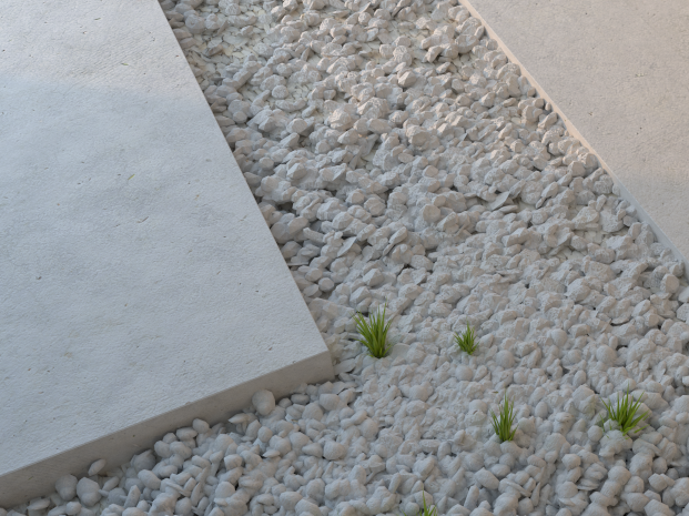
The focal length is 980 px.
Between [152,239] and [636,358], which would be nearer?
[636,358]

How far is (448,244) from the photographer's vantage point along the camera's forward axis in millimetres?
2311

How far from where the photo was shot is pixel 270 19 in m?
3.01

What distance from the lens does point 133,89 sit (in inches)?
105

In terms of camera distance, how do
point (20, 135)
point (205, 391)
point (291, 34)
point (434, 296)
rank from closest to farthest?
point (205, 391)
point (434, 296)
point (20, 135)
point (291, 34)

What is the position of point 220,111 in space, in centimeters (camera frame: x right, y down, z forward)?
(-34, -40, 275)

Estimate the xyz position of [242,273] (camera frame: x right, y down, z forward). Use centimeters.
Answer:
(-22, 4, 220)

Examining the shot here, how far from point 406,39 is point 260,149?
2.02 ft

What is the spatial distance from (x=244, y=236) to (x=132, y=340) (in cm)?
35

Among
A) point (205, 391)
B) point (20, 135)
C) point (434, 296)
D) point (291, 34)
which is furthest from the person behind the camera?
point (291, 34)

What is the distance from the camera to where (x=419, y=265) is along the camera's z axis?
227cm

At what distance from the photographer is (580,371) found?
2009mm

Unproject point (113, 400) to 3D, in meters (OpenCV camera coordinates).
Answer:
(-0.46, 0.29, 2.01)

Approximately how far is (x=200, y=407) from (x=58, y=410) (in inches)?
11.0

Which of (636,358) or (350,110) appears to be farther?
(350,110)

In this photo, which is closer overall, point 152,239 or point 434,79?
point 152,239

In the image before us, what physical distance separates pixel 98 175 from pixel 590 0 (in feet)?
4.84

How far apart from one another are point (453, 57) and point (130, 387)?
1361 millimetres

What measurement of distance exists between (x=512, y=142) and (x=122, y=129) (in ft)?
3.26

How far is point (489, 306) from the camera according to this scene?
2.16 m

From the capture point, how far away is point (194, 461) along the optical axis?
6.35ft

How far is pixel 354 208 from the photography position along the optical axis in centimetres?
236

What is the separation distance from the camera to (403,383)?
6.69 ft
